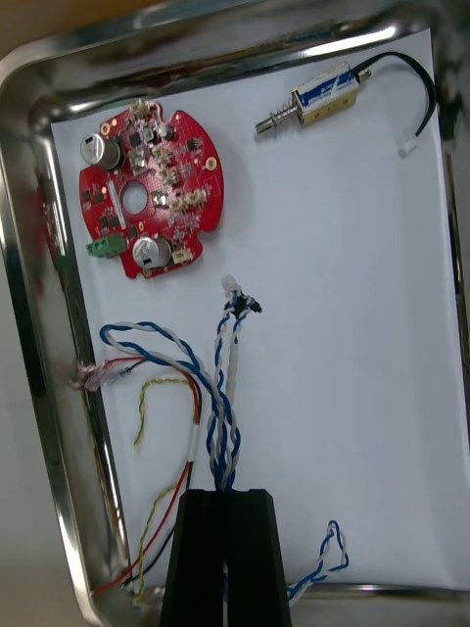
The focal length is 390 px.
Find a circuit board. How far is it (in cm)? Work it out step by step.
Location: (181, 177)
Edge pixels: (151, 101), (151, 276)
Size in pixels = 276 - 101 = 175 px
Physical size: about 9.4 cm
Distance = focal length * physical size / size in pixels = 390 * 9.4 / 175 = 20.9 cm
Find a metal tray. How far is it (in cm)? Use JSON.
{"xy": [51, 316], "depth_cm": 22.3}
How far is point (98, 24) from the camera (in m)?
0.188
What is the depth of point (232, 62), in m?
0.205
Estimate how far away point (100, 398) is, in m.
0.244
